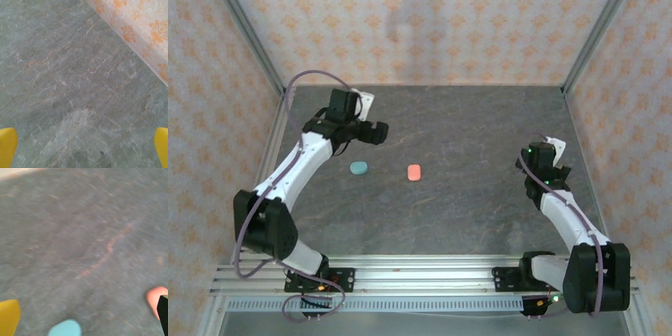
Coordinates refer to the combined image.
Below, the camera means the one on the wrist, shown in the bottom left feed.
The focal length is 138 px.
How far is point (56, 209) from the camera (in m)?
0.340
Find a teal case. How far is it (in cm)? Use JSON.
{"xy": [65, 328], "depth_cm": 24.2}
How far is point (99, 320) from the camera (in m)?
0.266
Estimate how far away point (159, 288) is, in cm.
27.4
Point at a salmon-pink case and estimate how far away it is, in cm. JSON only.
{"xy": [156, 296], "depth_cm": 26.4}
